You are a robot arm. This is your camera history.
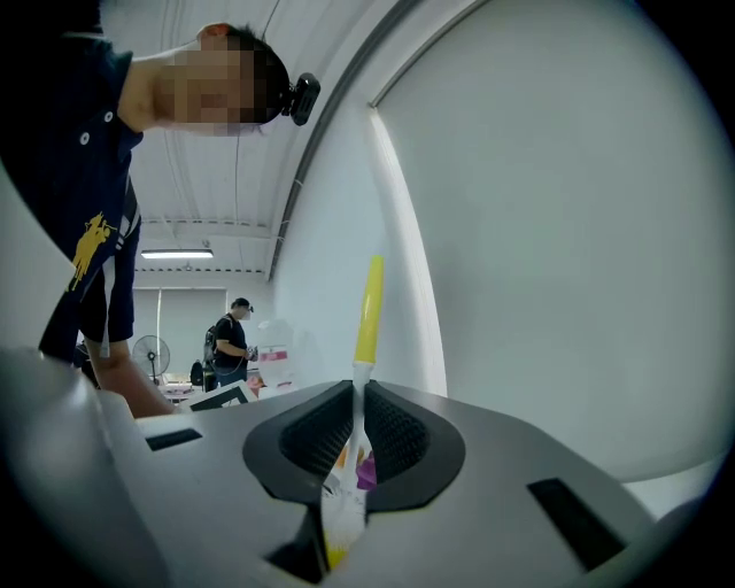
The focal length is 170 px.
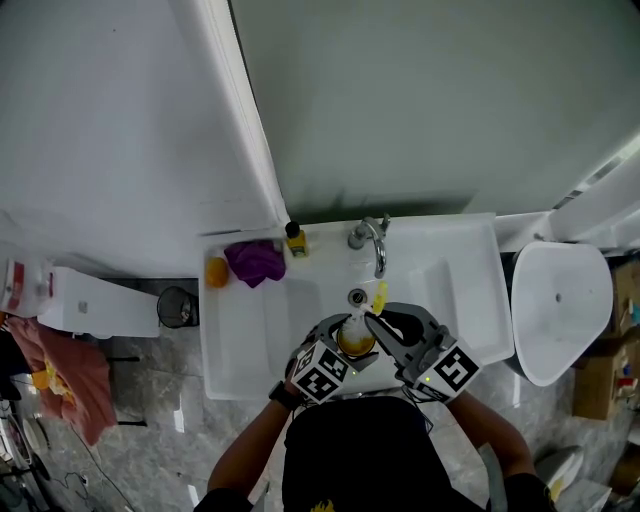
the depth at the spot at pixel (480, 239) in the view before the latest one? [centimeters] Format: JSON {"answer_cm": 33.7}
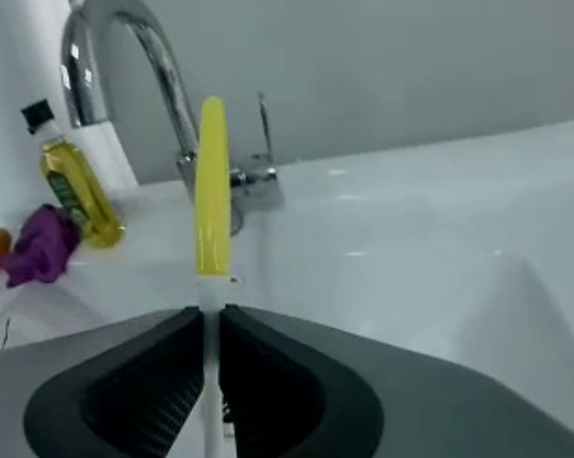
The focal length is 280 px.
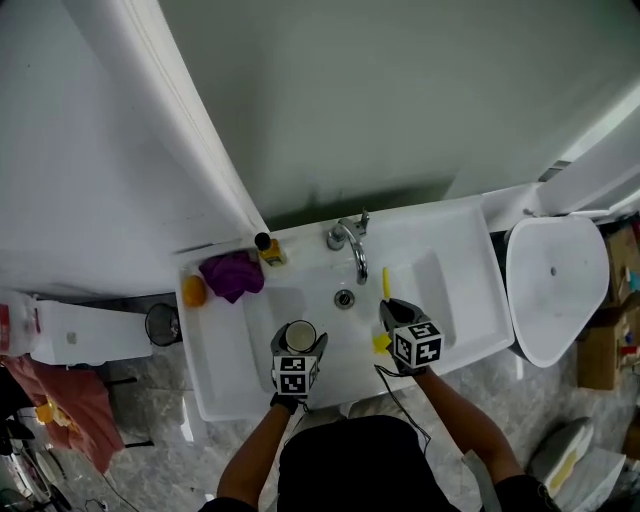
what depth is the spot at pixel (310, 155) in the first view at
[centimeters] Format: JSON {"answer_cm": 121.4}
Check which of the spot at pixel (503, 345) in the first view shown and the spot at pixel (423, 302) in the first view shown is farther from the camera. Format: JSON {"answer": "spot at pixel (423, 302) in the first view shown"}
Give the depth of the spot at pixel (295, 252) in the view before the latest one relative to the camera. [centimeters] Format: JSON {"answer_cm": 28.9}
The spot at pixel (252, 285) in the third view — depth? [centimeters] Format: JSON {"answer_cm": 29.9}
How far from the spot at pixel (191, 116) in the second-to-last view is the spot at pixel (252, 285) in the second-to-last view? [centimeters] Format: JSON {"answer_cm": 18.2}
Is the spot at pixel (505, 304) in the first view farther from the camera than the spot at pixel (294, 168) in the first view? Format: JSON {"answer": false}
